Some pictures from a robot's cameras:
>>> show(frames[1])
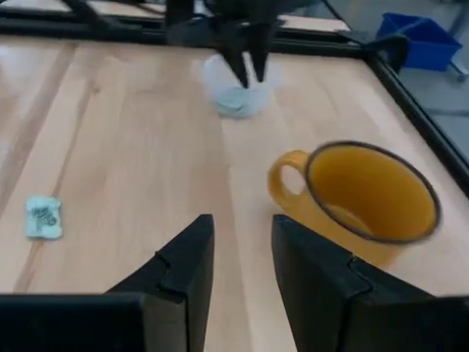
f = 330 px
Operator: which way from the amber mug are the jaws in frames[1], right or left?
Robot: Left.
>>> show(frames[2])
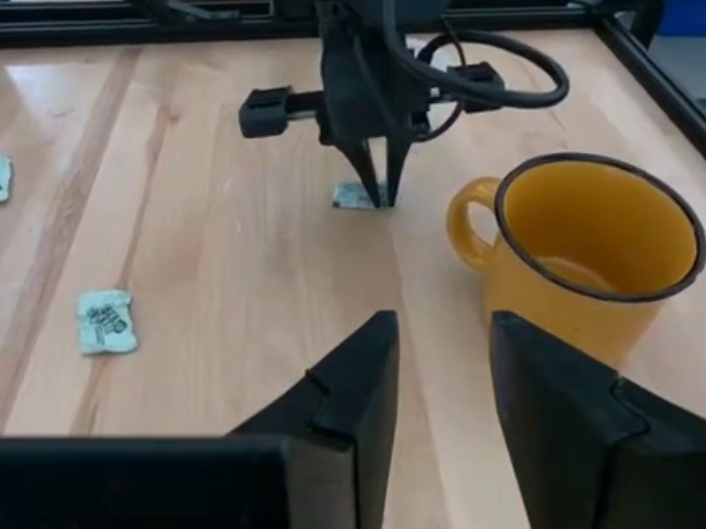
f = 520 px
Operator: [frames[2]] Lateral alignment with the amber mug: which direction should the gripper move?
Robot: Right.
